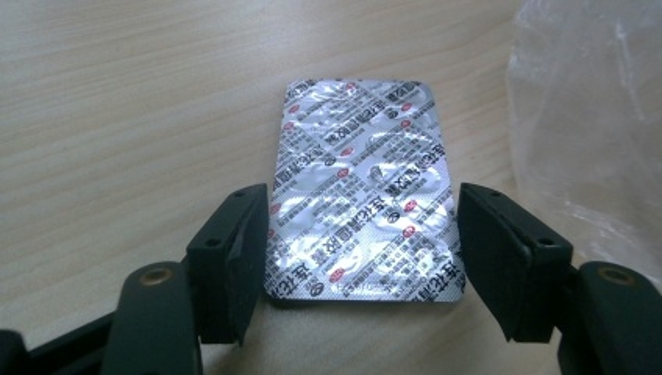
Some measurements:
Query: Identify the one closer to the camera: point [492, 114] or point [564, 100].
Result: Point [564, 100] is nearer.
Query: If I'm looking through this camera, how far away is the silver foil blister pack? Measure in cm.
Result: 9.9 cm or so.
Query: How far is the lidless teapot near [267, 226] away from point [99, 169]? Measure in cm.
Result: I can't tell, because I don't see any lidless teapot.
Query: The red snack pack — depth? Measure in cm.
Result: I can't tell, because I don't see any red snack pack.
